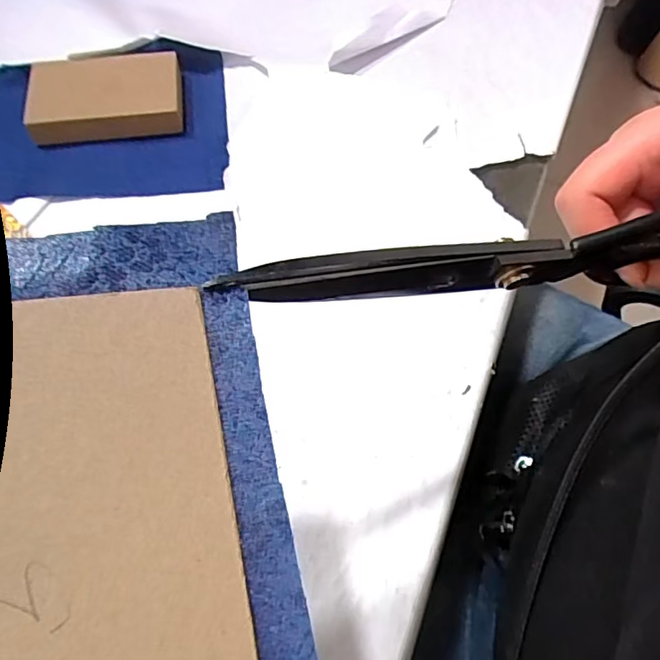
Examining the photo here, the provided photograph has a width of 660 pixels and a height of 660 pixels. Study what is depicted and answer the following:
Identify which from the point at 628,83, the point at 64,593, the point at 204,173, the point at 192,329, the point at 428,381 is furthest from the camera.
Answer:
the point at 628,83

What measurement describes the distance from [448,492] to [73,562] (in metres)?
0.207

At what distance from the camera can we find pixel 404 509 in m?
0.291

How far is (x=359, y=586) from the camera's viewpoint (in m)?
0.274

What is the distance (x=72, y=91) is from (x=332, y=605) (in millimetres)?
383

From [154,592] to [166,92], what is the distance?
1.178 ft

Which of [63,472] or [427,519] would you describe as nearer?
[63,472]

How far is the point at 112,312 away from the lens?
15.1 centimetres

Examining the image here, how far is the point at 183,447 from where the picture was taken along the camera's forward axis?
0.488 ft

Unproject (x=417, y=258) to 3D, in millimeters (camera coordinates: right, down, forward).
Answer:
(29, -24, 185)

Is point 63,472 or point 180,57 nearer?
point 63,472

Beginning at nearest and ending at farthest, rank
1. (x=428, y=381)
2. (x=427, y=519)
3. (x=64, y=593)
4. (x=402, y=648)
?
(x=64, y=593)
(x=402, y=648)
(x=427, y=519)
(x=428, y=381)

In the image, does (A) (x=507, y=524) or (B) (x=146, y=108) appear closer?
(A) (x=507, y=524)

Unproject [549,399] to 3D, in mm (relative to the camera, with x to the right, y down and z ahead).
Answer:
(155, 49, 386)

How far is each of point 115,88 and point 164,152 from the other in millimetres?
56

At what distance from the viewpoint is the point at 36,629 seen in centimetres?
12.8

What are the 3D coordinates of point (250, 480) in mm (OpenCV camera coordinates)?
(-22, 42, 153)

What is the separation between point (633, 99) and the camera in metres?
1.500

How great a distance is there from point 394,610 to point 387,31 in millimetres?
421

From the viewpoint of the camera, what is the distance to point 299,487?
0.294 meters

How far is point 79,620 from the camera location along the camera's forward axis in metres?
0.131

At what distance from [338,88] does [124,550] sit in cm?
37.7

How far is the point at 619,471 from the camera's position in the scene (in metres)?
0.256
